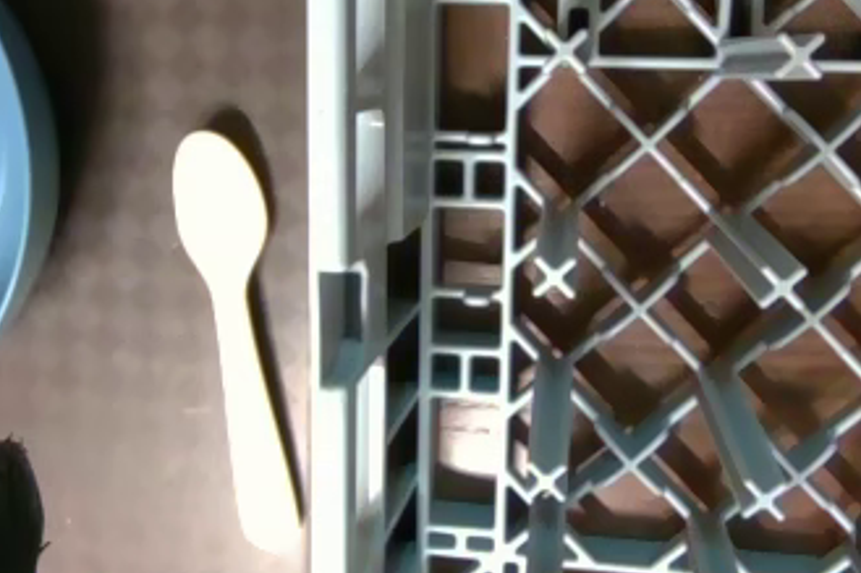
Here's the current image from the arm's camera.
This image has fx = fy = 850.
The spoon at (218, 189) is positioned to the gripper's left.
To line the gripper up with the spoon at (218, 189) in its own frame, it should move 7.9 cm to the left and 5.0 cm down.
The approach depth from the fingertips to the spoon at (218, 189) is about 20.2 cm.
